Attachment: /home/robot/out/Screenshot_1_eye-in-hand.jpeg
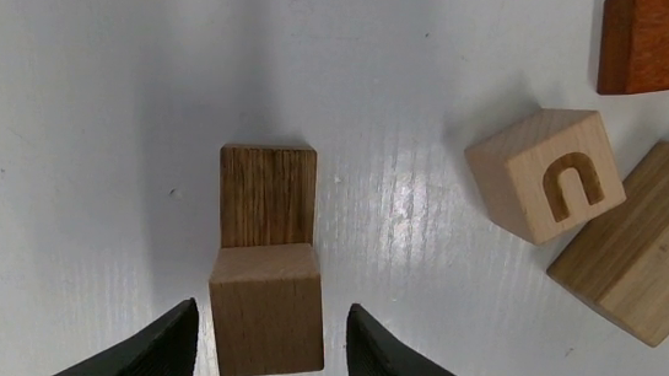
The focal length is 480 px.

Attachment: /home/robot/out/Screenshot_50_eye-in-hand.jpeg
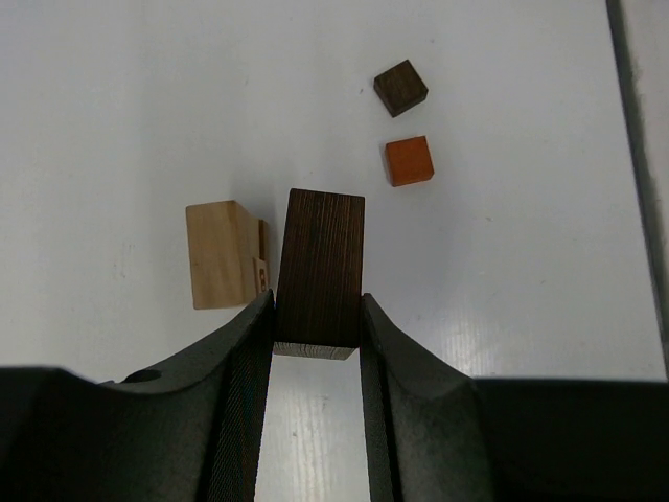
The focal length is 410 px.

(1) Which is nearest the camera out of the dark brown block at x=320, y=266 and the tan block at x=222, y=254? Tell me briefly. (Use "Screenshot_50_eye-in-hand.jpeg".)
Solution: The dark brown block, it seems.
